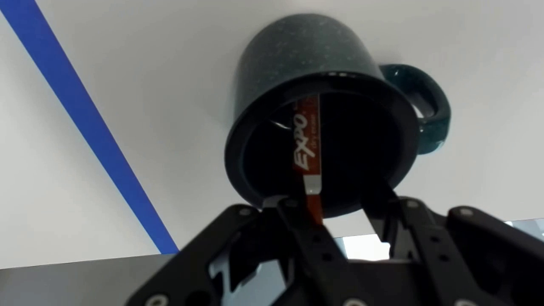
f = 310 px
What's the distance to the spot at pixel (x=176, y=244) from the camera position? Tell me briefly.
I'd estimate 371 mm.
Which one is less deep in the scene, the spot at pixel (x=184, y=176) or the spot at pixel (x=349, y=40)? Tell me briefly.
Pretty sure it's the spot at pixel (x=349, y=40).
From this vantage point, how far off is the spot at pixel (x=387, y=66)? Tell me briefly.
Close to 213 mm.
Could you estimate how far the red-orange marker at (x=307, y=136) is from the camera? Tell me briefly.
That's 178 mm.
How much more distant than the spot at pixel (x=304, y=253) is the spot at pixel (x=207, y=134)? Tell me briefly.
The spot at pixel (x=207, y=134) is 172 mm farther back.
How long would a straight line from the red-orange marker at (x=307, y=136) to the spot at pixel (x=207, y=134) be? Tell me briefly.
It comes to 112 mm.
What distance is the spot at pixel (x=185, y=133) from the camera at? Tell me briefly.
It's about 259 mm away.
Tell me the distance between the spot at pixel (x=185, y=133) and the spot at pixel (x=304, y=253). Tell me briefly.
Close to 195 mm.
